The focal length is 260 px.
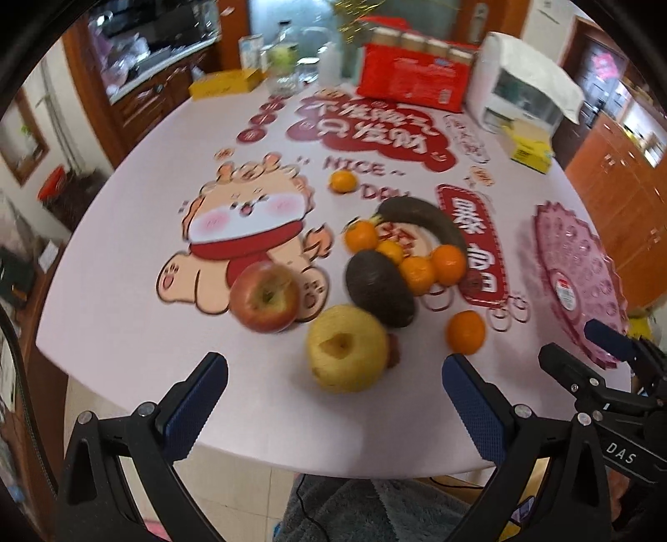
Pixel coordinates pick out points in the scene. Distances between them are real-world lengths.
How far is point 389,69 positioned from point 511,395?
64.8 cm

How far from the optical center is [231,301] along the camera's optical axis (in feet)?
0.676

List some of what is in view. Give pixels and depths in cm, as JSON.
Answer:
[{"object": "pear", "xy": [348, 348], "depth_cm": 18.4}]

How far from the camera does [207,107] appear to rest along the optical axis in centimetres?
46.7

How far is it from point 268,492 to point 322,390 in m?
0.885

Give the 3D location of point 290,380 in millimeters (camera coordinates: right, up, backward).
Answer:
(-38, -91, -223)

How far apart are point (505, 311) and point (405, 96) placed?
53.3cm

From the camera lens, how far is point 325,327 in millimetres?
194

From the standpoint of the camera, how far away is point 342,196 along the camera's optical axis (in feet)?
1.084

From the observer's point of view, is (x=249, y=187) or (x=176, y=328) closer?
(x=176, y=328)

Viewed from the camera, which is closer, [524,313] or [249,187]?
[524,313]

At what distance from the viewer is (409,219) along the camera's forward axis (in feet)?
0.998

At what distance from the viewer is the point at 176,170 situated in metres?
0.350

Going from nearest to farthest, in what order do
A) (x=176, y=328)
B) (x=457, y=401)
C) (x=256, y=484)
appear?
(x=457, y=401) < (x=176, y=328) < (x=256, y=484)

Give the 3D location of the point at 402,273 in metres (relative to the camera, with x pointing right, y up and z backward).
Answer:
(0.070, 0.009, -0.248)

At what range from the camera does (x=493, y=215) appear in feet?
1.126

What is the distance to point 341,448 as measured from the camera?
197 millimetres

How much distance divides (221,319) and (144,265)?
143mm
